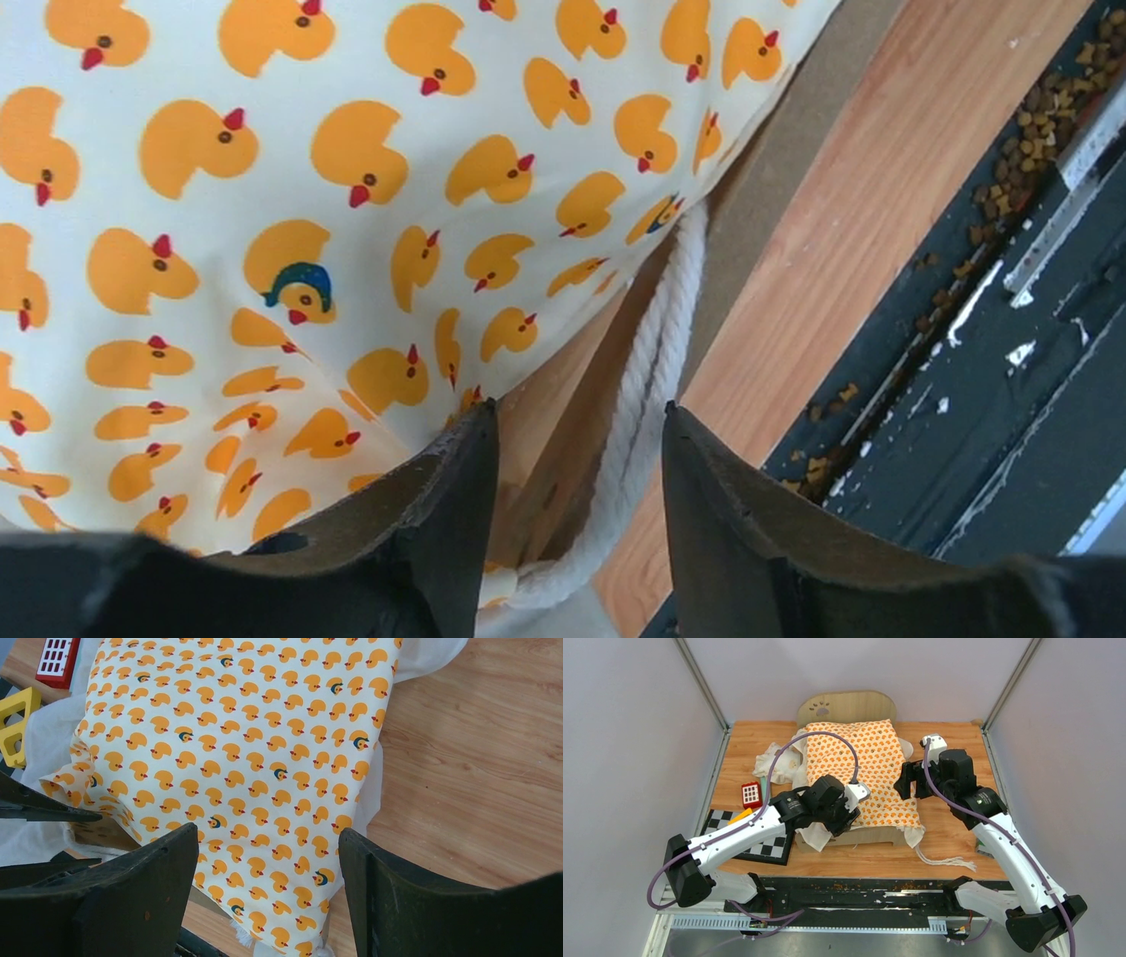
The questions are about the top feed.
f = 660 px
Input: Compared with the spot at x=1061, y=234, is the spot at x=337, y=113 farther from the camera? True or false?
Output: False.
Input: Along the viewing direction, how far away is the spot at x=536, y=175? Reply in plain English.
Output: The distance from the camera to the spot at x=536, y=175 is 12.0 centimetres.
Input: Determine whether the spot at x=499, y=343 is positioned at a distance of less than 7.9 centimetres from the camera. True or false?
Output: False.
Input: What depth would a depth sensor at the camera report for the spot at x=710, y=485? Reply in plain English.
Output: Relative to the camera, the spot at x=710, y=485 sits at a depth of 9.5 centimetres.
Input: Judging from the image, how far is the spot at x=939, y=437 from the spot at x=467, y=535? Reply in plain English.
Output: The real-world distance between the spot at x=939, y=437 and the spot at x=467, y=535 is approximately 29.1 centimetres.
